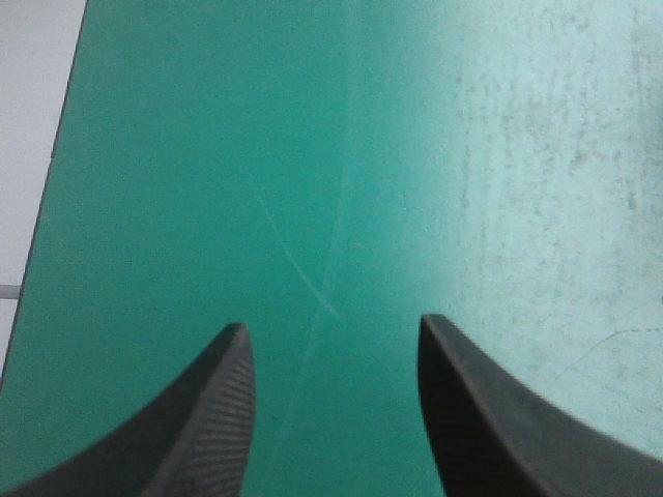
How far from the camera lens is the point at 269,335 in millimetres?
282

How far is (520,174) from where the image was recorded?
27.4 centimetres

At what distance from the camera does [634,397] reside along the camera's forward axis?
0.239 m

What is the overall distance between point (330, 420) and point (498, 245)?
0.125m

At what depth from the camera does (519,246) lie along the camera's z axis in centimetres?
26.5

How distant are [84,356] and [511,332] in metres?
0.239

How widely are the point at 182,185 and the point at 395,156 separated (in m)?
0.130

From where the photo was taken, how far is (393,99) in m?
0.300

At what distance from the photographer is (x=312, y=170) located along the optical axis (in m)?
0.300

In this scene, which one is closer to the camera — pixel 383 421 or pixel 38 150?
pixel 383 421

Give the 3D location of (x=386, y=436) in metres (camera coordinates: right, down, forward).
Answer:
(0.030, 0.107, 0.257)

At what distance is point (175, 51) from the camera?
34.1 centimetres

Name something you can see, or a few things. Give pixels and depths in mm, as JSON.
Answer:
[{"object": "teal-green cover", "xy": [549, 155], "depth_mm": 274}]

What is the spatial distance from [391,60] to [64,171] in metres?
0.220

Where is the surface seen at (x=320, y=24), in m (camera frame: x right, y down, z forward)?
(-0.004, -0.125, 0.323)

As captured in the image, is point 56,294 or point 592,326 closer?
point 592,326

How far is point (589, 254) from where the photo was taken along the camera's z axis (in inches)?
10.15

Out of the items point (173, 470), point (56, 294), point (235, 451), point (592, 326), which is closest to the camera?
point (173, 470)
